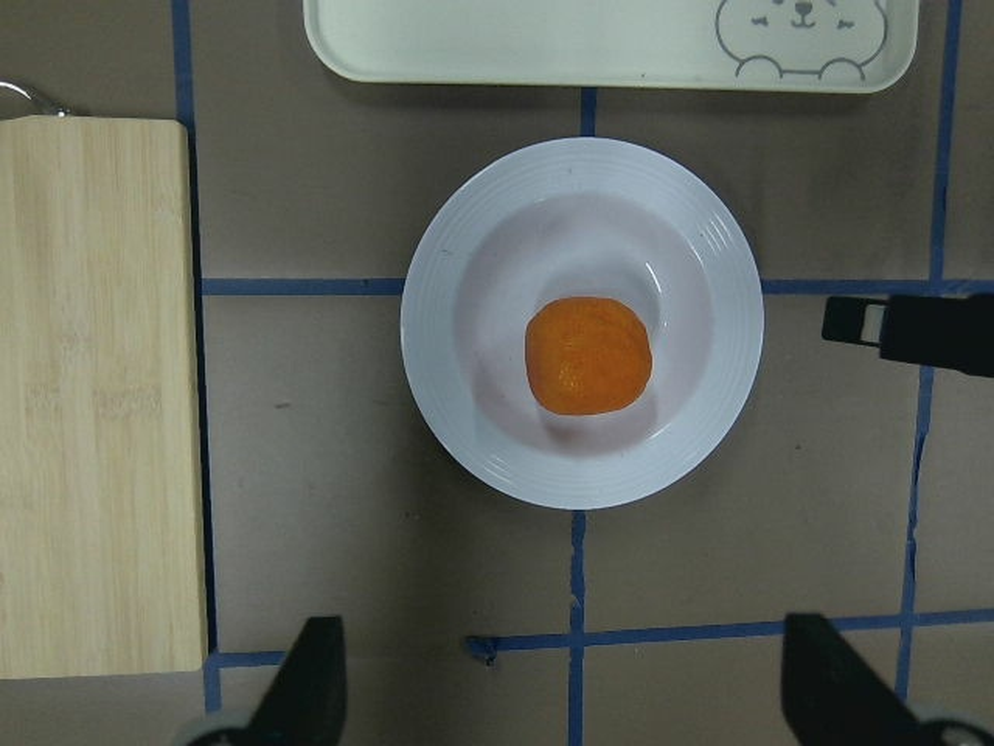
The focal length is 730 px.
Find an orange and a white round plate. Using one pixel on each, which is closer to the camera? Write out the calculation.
Orange: pixel (587, 356), depth ≈ 40.3 cm
White round plate: pixel (578, 216), depth ≈ 44.3 cm
Comparison: 40.3 < 44.3
Closer to the camera: orange
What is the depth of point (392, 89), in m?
0.438
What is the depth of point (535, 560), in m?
0.493
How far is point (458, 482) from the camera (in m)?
0.478
